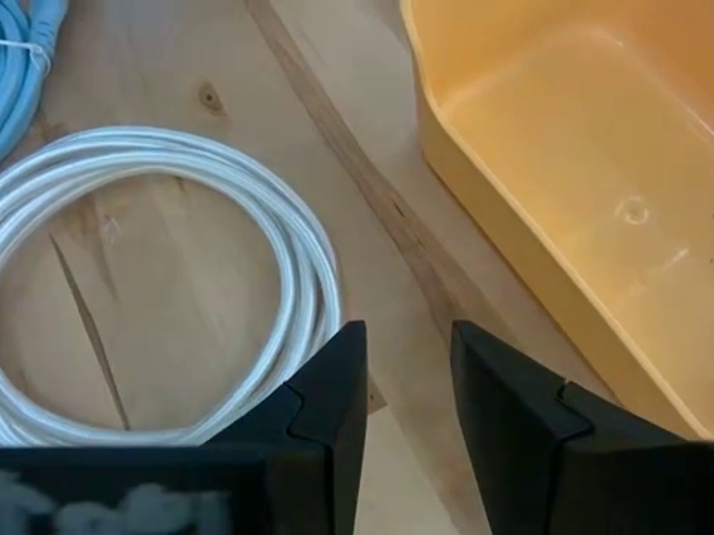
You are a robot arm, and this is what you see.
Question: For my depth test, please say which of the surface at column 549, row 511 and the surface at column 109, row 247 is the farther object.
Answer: the surface at column 109, row 247

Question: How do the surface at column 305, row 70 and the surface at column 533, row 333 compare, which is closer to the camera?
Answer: the surface at column 533, row 333

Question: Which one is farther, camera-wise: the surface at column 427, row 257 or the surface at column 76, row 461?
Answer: the surface at column 427, row 257

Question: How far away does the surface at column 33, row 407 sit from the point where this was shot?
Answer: approx. 6.8 in

